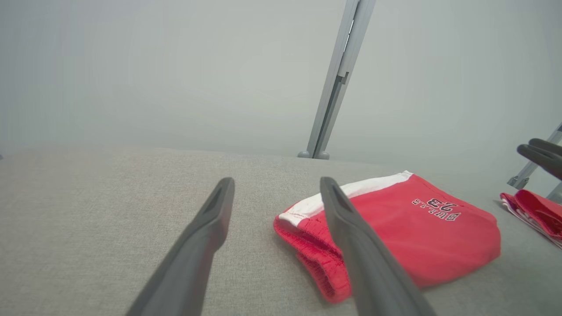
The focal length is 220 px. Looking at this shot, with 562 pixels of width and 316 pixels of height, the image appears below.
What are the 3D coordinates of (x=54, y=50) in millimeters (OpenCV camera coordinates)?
(-526, -277, 470)

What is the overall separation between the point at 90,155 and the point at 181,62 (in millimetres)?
332

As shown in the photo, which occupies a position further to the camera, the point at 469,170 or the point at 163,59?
the point at 469,170

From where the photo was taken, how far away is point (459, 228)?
248 millimetres

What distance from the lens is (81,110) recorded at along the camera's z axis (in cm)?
55.3

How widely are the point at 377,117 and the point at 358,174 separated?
39.0 centimetres

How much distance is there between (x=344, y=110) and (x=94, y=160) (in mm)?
615

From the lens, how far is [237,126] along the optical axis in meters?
0.64

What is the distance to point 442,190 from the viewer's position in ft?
1.27

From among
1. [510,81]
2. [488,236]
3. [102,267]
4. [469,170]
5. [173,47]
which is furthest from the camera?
[469,170]

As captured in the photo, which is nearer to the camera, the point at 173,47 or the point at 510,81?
the point at 173,47

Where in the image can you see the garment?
(417, 232)

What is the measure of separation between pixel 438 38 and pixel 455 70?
0.411 feet

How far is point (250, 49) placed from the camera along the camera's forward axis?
21.06 inches

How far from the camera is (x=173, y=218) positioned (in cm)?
22.5

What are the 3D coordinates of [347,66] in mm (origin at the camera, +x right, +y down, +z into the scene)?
(189, -287, 594)

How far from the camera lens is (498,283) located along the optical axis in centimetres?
22.2

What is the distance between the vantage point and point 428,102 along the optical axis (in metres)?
0.68
